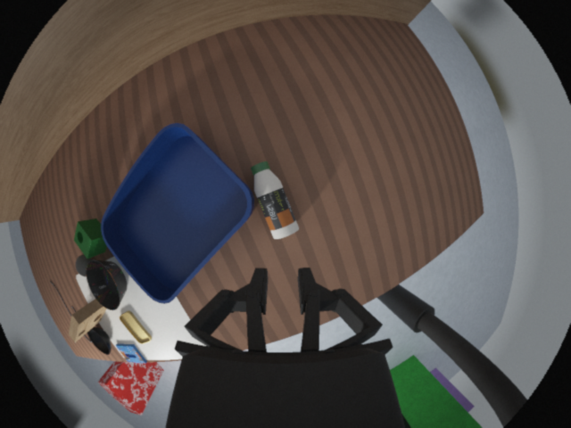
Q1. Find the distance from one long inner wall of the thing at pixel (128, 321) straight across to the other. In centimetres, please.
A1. About 6 cm

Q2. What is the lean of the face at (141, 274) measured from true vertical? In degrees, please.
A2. About 0 degrees

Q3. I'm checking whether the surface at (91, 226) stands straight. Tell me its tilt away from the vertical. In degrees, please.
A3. About 0 degrees

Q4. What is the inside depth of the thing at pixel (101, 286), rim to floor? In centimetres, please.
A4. About 5 cm

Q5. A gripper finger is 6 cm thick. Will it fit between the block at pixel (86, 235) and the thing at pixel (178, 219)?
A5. No

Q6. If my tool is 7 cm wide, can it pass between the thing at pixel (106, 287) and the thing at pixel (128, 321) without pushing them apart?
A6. No

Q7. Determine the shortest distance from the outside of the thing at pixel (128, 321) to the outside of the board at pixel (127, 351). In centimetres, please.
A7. About 4 cm

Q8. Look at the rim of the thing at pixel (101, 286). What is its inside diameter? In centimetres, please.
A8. About 12 cm

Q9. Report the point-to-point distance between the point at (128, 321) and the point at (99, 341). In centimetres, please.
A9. About 24 cm

